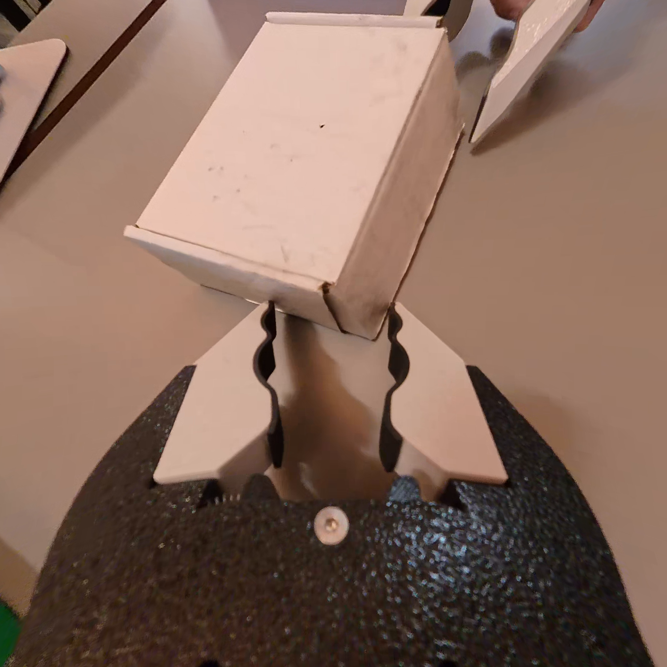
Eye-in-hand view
Operator: Give an estimate of the distance between the spot at (649, 492) and the smooth grey-brown tabletop at pixel (540, 289).
Robot: The direct distance between the spot at (649, 492) and the smooth grey-brown tabletop at pixel (540, 289) works out to 95 mm.
Operator: I'm wondering how far the closed white cardboard mailer box at pixel (295, 151) is from the spot at (193, 316).
Robot: Taking depth into account, the spot at (193, 316) and the closed white cardboard mailer box at pixel (295, 151) are 112 mm apart.
Operator: Please report the distance between the lens and the dark brown strip at pixel (90, 72).
Robot: The distance from the camera to the dark brown strip at pixel (90, 72) is 278 mm.
Operator: Quick one: depth of the closed white cardboard mailer box at pixel (295, 151)?
Robot: Along the camera's viewing axis, the closed white cardboard mailer box at pixel (295, 151) is 130 mm out.
Operator: Which is at a greater distance from the camera, the spot at (558, 100) or the spot at (612, 537)?
Robot: Out of the spot at (558, 100) and the spot at (612, 537), the one further from the camera is the spot at (558, 100).
Operator: What's the distance to the spot at (142, 108) from the camera position?
Robot: The photo places the spot at (142, 108) at a depth of 247 mm.
